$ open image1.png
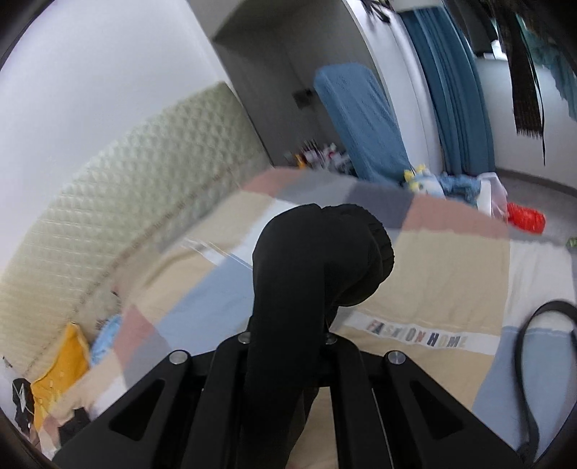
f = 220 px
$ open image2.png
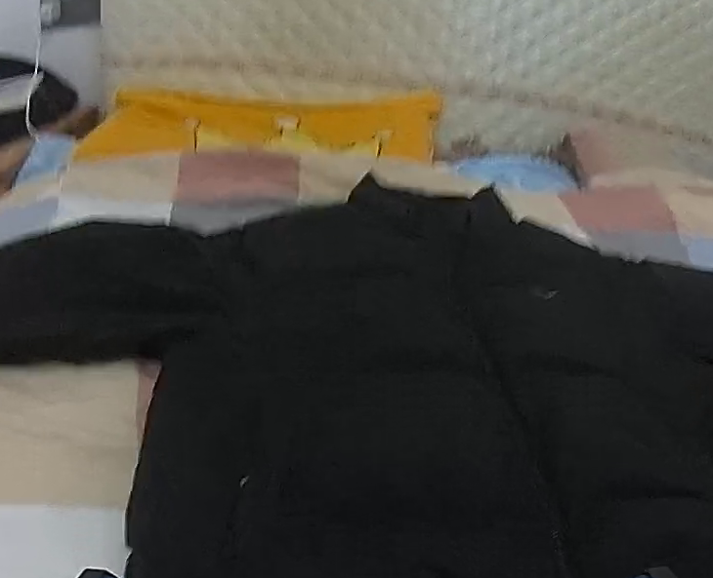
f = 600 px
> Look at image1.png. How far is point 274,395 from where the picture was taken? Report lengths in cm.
6.8 cm from the camera.
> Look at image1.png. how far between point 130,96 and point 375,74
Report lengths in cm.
Estimated: 97.4 cm.
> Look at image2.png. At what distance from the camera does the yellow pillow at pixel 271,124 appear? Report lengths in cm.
Close to 101.1 cm.
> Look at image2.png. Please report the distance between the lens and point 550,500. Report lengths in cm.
Looks like 39.0 cm.
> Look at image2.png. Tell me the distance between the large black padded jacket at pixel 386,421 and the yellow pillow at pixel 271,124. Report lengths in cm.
About 70.4 cm.
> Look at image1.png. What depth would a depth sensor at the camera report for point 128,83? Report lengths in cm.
Close to 55.5 cm.
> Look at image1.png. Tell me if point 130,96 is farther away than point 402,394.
Yes.
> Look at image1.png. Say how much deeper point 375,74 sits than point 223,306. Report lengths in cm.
Around 21.4 cm deeper.
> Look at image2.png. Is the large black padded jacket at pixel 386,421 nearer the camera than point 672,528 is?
No.
